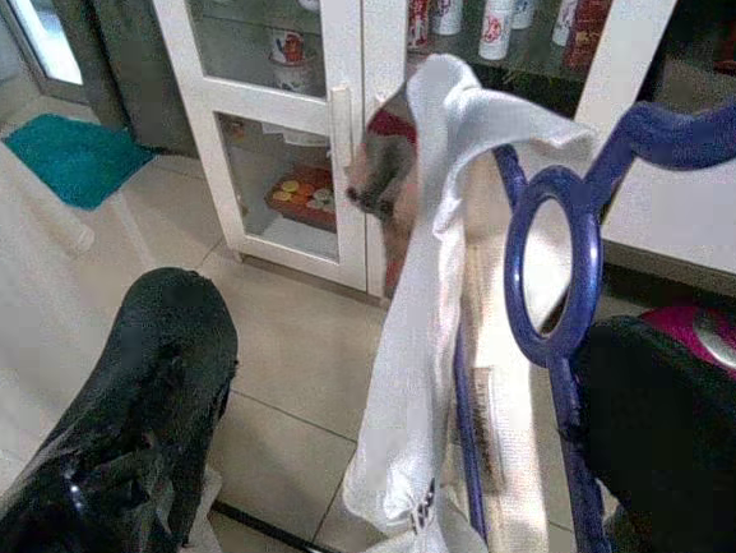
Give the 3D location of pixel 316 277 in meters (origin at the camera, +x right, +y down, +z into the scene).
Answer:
(-0.117, 0.004, 1.186)

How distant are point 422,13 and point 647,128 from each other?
0.716 meters

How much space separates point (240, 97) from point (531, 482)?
0.856 meters

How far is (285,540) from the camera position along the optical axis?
82.6 centimetres

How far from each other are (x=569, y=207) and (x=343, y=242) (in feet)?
3.099

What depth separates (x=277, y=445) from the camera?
933 mm

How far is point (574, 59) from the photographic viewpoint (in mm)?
669

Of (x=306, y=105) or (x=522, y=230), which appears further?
(x=306, y=105)

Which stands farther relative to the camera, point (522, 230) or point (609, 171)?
point (522, 230)

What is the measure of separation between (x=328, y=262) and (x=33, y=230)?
2.249 feet

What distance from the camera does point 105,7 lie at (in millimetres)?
1106

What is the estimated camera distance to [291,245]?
1.163m

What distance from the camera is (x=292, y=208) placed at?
48.08 inches

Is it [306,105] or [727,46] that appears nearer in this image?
[727,46]

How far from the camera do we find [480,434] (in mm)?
176

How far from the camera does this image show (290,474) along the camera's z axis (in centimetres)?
89.8

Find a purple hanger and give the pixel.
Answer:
[551,273]

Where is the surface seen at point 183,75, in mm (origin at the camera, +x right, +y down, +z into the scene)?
(-323, -350, 901)
